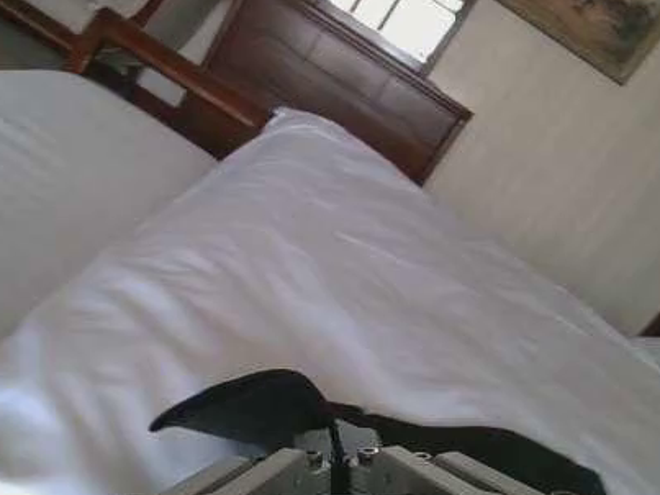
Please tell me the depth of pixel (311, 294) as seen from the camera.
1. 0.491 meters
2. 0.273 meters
1
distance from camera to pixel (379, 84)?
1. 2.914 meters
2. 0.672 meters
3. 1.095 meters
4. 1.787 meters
1
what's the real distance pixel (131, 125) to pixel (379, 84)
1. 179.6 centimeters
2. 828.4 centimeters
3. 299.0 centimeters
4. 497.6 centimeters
1
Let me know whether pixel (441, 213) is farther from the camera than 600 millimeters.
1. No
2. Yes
2
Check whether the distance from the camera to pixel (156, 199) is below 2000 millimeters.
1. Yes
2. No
1
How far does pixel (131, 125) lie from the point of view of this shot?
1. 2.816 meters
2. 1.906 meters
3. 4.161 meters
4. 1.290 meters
4
